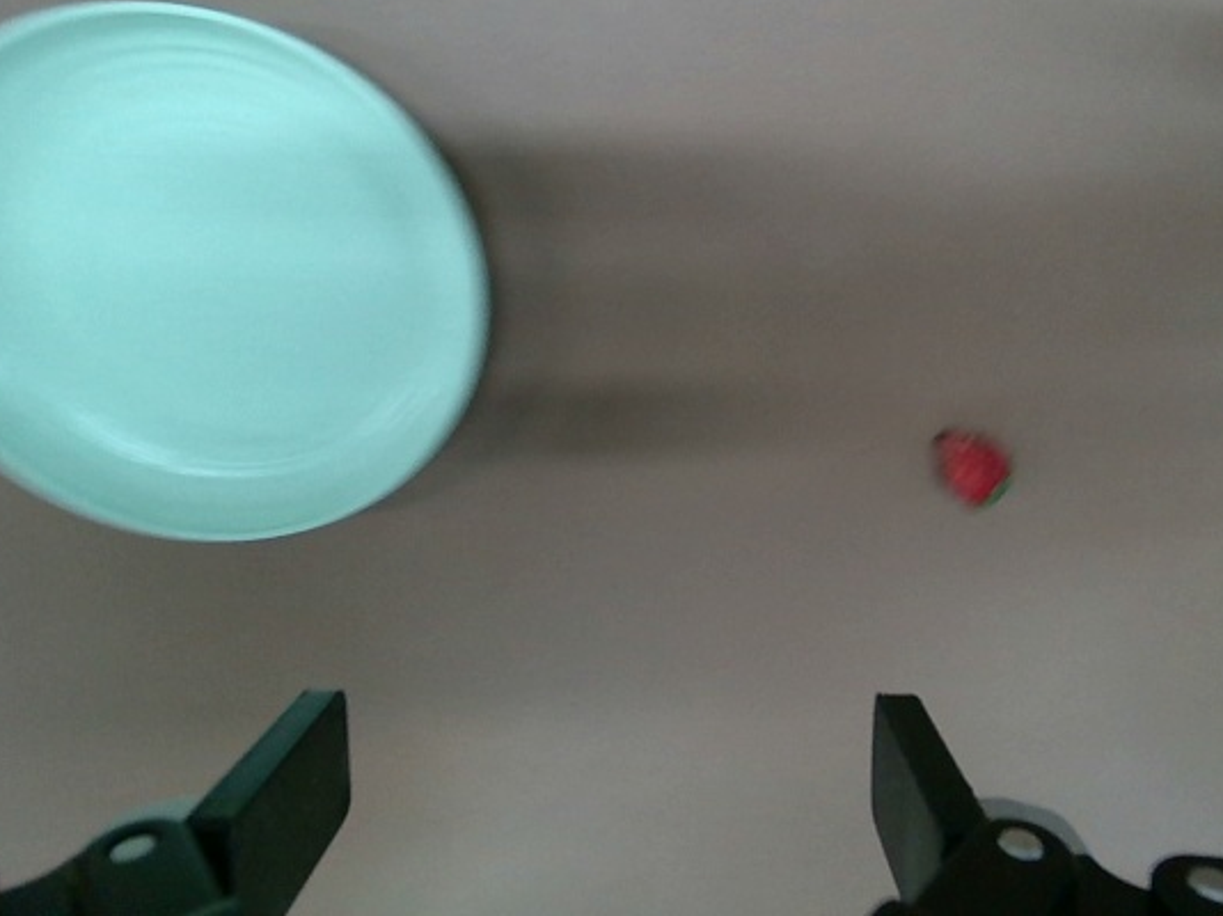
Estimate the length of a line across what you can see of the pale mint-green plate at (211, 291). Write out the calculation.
Actual span ~ 19.7 cm
Opposite edges: (208, 10), (208, 539)
Span in the image = 539 - 10 = 529 px
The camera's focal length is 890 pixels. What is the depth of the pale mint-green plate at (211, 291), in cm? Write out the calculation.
Distance from the camera = focal length * actual span / span in the image = 890 * 19.7 / 529 = 33.1 cm
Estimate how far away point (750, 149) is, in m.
0.35
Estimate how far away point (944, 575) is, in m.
0.44
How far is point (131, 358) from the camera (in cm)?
33.7
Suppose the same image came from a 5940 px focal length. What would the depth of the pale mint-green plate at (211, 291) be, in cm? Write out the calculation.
Distance from the camera = focal length * actual span / span in the image = 5940 * 19.7 / 529 = 221.2 cm
